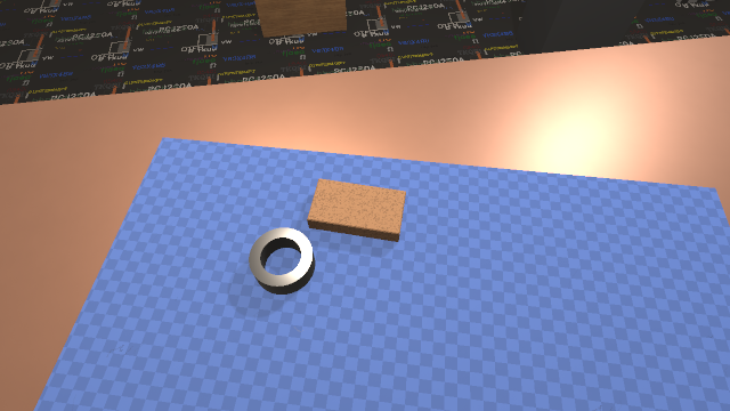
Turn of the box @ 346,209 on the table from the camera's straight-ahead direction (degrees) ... 79
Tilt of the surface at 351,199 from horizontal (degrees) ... 0
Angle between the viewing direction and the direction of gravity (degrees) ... 31
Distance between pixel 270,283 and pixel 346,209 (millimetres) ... 86
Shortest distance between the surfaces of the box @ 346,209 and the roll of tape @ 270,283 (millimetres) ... 14
